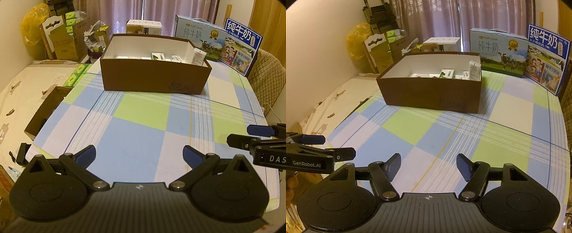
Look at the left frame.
The bed @ x=26, y=90 sits 85 centimetres from the camera.
The checked tablecloth @ x=143, y=111 sits 39 centimetres from the camera.
The white sachet @ x=198, y=56 sits 40 centimetres from the camera.
The brown cardboard box @ x=153, y=79 sits 40 centimetres from the camera.
